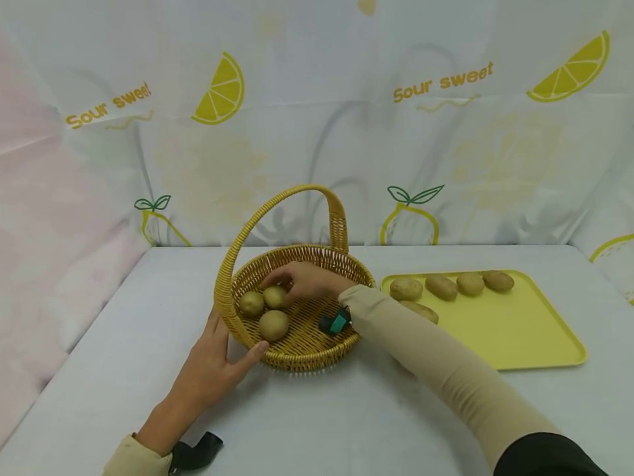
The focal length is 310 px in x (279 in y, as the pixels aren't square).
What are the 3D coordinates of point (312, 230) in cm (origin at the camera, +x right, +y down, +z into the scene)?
(-0.8, -1.9, 69.6)

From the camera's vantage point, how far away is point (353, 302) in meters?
0.415

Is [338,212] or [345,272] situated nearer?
[338,212]

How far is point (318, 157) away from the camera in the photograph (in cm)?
59.2

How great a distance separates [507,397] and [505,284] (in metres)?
0.320

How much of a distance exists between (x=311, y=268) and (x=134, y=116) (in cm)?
44.6

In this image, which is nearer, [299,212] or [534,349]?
[534,349]

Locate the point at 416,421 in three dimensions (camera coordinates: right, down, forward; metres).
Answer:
(0.132, 0.271, 0.405)

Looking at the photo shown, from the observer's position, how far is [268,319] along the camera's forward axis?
0.501 m

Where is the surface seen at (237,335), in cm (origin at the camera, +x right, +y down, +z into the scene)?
(-10.1, 13.8, 40.4)

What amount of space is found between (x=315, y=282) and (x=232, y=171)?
309mm

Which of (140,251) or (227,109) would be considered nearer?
(227,109)

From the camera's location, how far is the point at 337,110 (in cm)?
53.2

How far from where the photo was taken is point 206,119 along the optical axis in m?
0.529

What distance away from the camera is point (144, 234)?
29.03 inches

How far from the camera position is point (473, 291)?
1.824ft

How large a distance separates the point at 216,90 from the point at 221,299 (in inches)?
14.66

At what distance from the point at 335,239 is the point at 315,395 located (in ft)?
0.888

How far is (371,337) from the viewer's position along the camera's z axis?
41.1 centimetres

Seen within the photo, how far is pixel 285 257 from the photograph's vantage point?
59.7 cm

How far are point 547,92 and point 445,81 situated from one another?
173 mm
